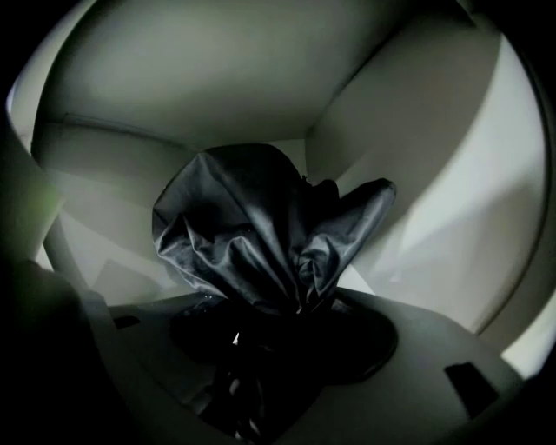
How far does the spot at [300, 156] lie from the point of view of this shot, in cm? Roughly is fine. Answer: approx. 33 cm
